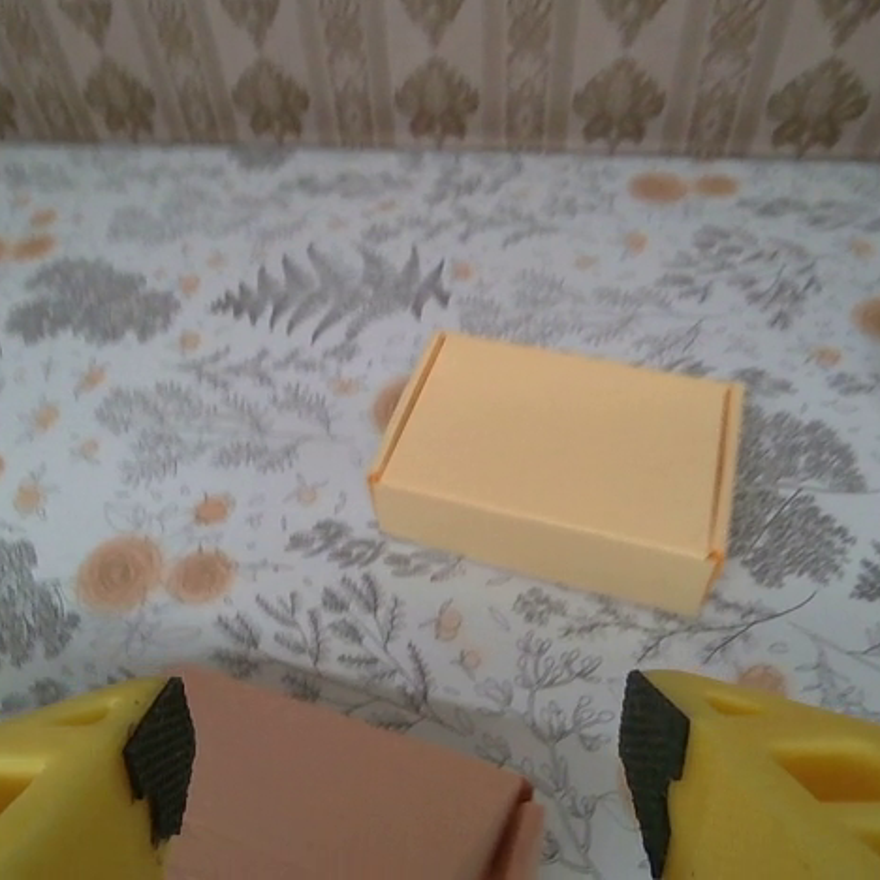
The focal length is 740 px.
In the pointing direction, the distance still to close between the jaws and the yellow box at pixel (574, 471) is two hundred thirteen millimetres.
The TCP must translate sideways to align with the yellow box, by seventy-seven millimetres to the right.
